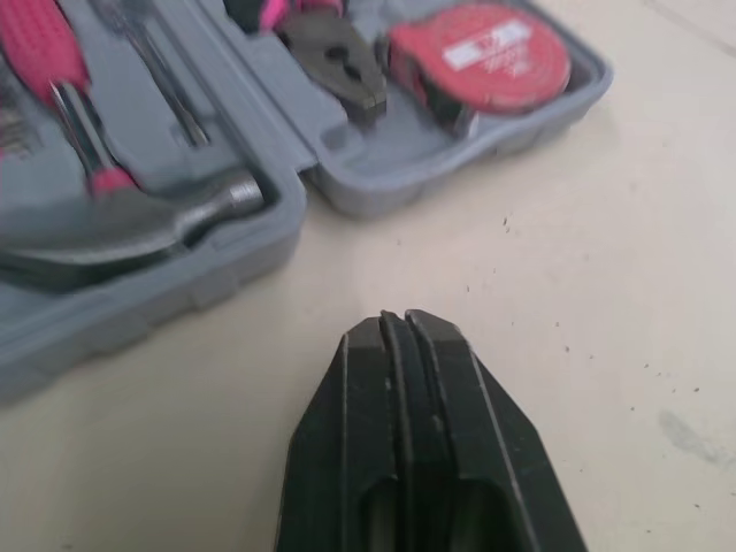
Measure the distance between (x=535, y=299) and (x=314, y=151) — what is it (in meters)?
0.08

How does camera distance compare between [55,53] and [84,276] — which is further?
[55,53]

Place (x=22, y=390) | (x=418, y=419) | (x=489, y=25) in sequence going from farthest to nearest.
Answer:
(x=489, y=25) > (x=22, y=390) > (x=418, y=419)

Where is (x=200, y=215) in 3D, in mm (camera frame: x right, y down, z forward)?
(-48, -17, 127)

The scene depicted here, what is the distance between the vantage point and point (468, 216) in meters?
0.16

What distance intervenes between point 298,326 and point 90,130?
9.1cm

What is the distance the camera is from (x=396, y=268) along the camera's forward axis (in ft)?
0.47

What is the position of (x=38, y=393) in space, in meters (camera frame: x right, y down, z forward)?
(-0.083, 0.030, 0.111)

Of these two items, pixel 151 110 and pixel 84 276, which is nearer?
pixel 84 276

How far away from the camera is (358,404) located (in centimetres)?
6.4

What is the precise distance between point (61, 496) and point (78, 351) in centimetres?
3.3

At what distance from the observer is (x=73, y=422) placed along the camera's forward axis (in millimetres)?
110

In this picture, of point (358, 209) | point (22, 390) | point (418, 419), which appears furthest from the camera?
point (358, 209)

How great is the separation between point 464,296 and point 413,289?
0.02 metres

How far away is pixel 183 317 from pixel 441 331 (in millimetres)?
79

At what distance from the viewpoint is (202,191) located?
13.2cm

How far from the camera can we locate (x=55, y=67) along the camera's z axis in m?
0.15

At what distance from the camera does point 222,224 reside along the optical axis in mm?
127

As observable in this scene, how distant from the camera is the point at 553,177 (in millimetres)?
171

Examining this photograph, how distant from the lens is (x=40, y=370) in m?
0.11

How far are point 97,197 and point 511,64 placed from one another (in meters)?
0.15

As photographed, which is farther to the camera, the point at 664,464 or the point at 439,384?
the point at 664,464

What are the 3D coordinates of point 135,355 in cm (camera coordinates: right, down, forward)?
(-6.2, 2.1, 11.8)
